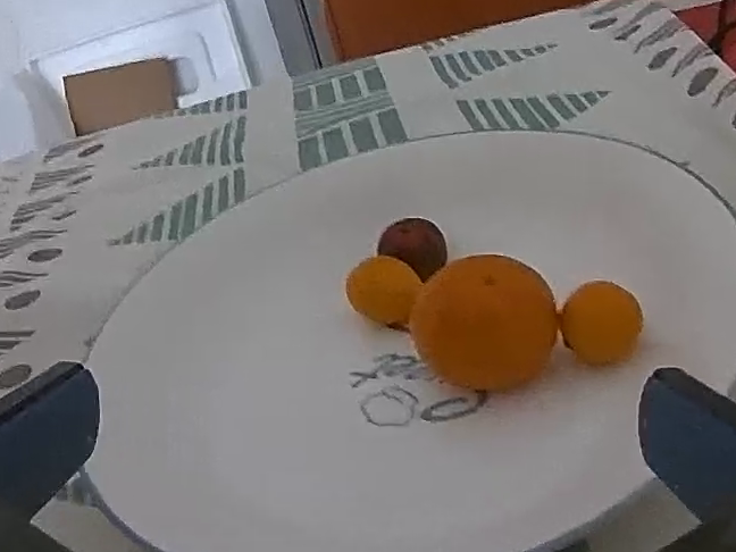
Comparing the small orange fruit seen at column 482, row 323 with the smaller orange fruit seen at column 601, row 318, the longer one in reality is the small orange fruit.
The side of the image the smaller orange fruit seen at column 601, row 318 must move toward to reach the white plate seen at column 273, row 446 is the left.
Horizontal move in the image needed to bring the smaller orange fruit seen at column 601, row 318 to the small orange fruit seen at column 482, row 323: left.
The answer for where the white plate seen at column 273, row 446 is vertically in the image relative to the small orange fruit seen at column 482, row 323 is down.
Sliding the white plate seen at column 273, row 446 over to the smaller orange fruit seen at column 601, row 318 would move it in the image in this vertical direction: up.
